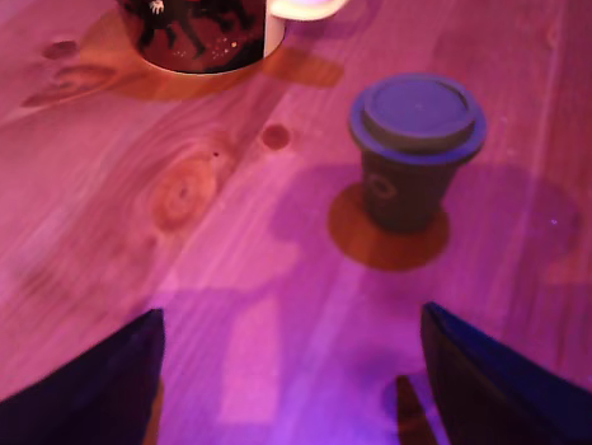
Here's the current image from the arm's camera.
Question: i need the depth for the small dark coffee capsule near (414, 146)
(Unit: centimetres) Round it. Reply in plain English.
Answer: From where the picture was taken, the small dark coffee capsule near (414, 146) is about 15 centimeters away.

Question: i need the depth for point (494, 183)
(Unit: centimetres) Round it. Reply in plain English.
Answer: From where the picture was taken, point (494, 183) is about 19 centimeters away.

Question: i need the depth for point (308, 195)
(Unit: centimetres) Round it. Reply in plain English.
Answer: From where the picture was taken, point (308, 195) is about 19 centimeters away.

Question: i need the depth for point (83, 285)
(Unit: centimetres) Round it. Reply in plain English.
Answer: From where the picture was taken, point (83, 285) is about 17 centimeters away.

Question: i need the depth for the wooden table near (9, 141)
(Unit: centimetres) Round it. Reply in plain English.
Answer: From where the picture was taken, the wooden table near (9, 141) is about 21 centimeters away.

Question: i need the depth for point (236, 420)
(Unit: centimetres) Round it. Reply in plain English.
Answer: From where the picture was taken, point (236, 420) is about 14 centimeters away.

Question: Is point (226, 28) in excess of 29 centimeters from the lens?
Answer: No.

